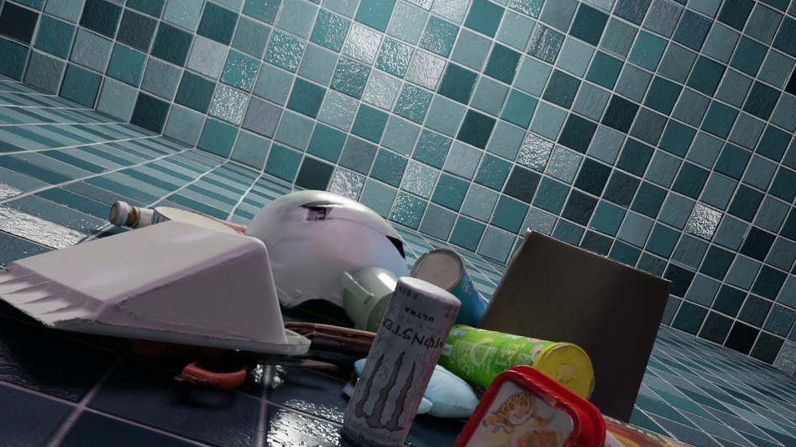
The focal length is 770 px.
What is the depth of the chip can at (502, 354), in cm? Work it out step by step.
Edge pixels: (442, 352), (594, 378)
Physical size across the line of sight ≈ 16.7 cm
Apparent size = sqrt((594 - 442)^2 + (378 - 352)^2) = 154 px
Depth = focal length * physical size / apparent size = 770 * 16.7 / 154 = 83.5 cm
